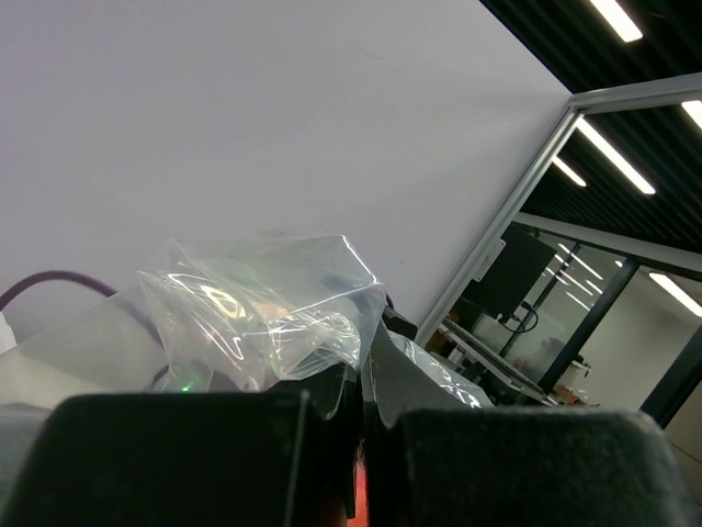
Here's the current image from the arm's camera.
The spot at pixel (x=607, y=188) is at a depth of 4.19 m.
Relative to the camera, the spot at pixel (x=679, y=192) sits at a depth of 3.56 m.
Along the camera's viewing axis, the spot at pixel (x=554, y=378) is 5.06 m out.
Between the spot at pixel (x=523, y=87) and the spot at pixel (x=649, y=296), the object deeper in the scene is the spot at pixel (x=649, y=296).
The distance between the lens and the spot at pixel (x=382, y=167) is 0.79 m.
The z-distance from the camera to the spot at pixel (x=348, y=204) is 0.79 m.
